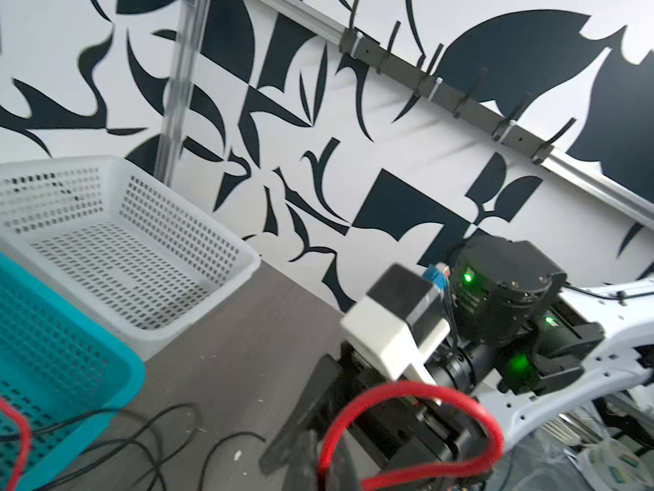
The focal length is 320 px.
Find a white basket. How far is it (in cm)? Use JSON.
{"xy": [99, 230], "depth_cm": 58.1}
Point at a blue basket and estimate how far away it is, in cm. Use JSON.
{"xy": [58, 366], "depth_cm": 34.9}
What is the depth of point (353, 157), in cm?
65.4
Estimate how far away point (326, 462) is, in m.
0.08
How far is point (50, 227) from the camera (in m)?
0.52
